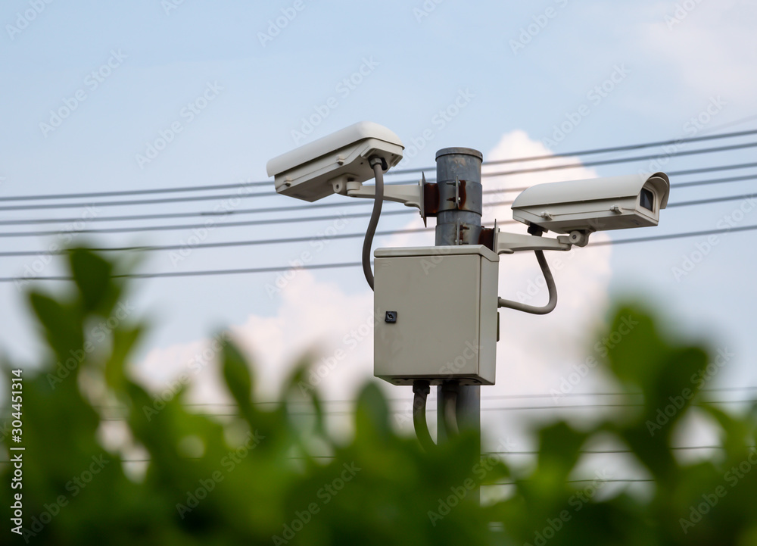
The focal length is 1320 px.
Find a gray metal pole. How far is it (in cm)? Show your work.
Pixel: (459, 232)
Edges: (456, 148), (479, 452)
Size in the image = √((479 - 456)² + (452 - 148)²) = 305 px
True size ≈ 75.2 cm
Distance from the camera = focal length × true size / size in the image = 1320 × 75.2 / 305 = 325.5 cm
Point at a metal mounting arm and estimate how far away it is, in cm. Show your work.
Pixel: (391, 194)
Edges: (347, 188), (422, 198)
Size in the image = √((422 - 347)² + (198 - 188)²) = 76 px
True size ≈ 19.1 cm
Distance from the camera = focal length × true size / size in the image = 1320 × 19.1 / 76 = 331.7 cm
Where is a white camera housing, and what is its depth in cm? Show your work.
Pixel: (593, 203)
Edges: (513, 210), (666, 197)
Size in the image = √((666 - 513)² + (210 - 197)²) = 154 px
True size ≈ 38.3 cm
Distance from the camera = focal length × true size / size in the image = 1320 × 38.3 / 154 = 328.3 cm
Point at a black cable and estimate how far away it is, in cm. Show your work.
Pixel: (373, 218)
Edges: (372, 289), (379, 159)
Size in the image = √((379 - 372)² + (289 - 159)²) = 130 px
True size ≈ 31.9 cm
Distance from the camera = focal length × true size / size in the image = 1320 × 31.9 / 130 = 323.9 cm
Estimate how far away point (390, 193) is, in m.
3.320
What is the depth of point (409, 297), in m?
3.160
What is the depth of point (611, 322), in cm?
156.5
